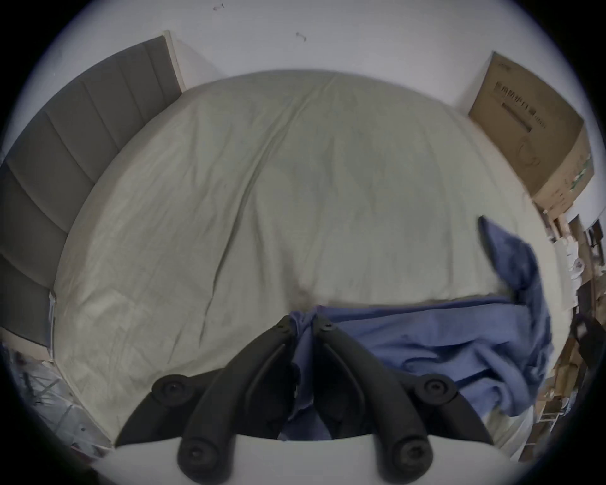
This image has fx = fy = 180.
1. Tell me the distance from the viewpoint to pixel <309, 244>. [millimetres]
175 mm
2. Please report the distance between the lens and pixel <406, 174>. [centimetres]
22.3 cm
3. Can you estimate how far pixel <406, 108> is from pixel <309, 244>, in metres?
0.502 m
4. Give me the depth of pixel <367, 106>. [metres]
0.327 m
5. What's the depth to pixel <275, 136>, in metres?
0.253 m
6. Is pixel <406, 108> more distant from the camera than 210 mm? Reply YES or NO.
YES
